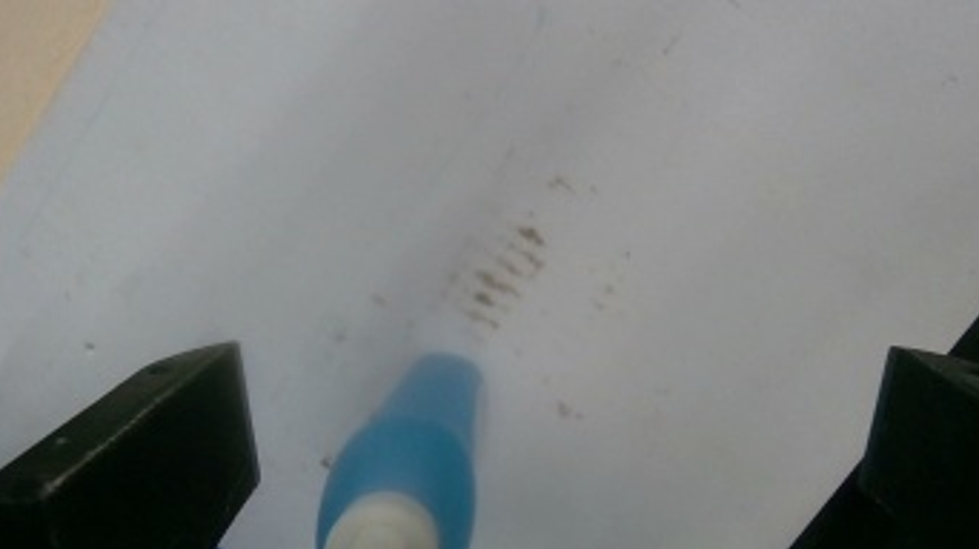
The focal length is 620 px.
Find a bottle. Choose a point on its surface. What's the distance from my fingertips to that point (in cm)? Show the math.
Where the fingertips would meet: pixel (548, 384), depth ≈ 11.4 cm
Bottle: pixel (399, 496), depth ≈ 18.8 cm
Ahead = object depth - fingertip depth = 18.8 - 11.4 = 7.4 cm
Right of the fingertips ≈ -3.9 cm
Down from the fingertips ≈ 3.9 cm
Straight-line distance = √(ahead² + right² + down²) = √(7.4² + (-3.9)² + 3.9²) = 9.2 cm
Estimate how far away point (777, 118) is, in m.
0.345
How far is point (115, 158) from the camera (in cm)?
35.2
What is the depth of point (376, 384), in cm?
36.5
